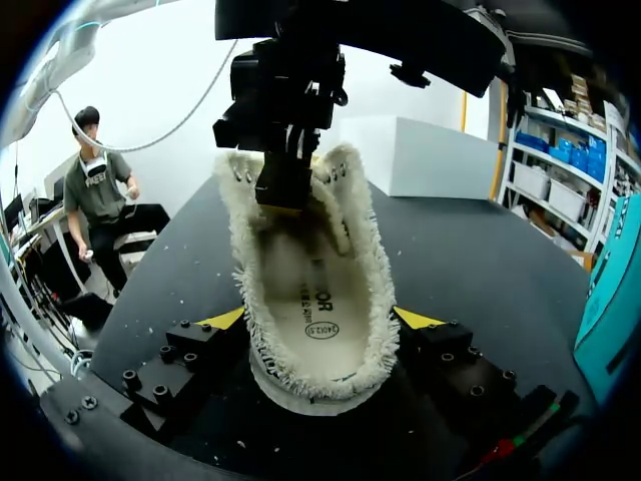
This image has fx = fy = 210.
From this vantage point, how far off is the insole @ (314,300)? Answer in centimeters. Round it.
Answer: Approx. 12 cm.
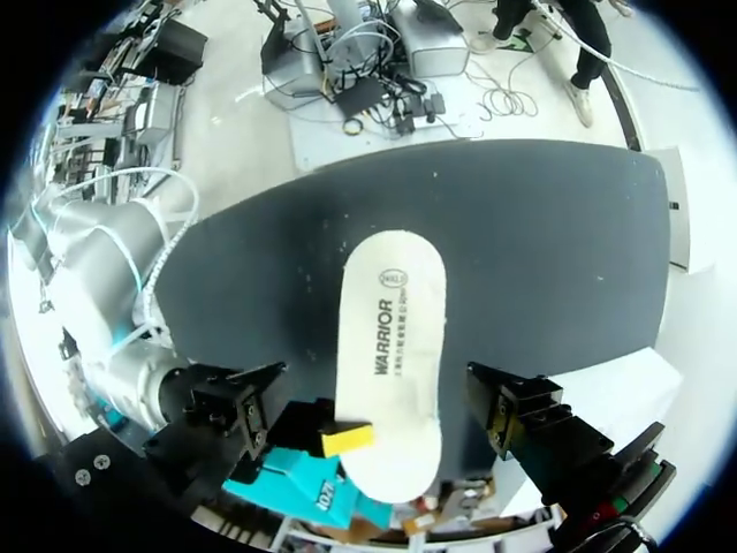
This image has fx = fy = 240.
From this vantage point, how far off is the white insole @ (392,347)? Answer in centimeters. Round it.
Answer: Approx. 15 cm.
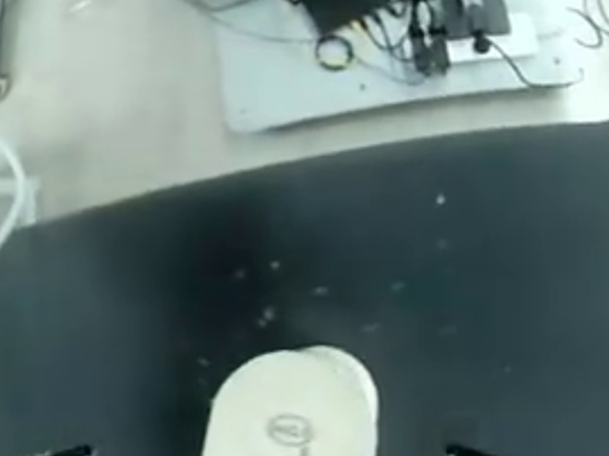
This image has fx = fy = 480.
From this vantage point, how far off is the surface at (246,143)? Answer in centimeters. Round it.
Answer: Approx. 117 cm.
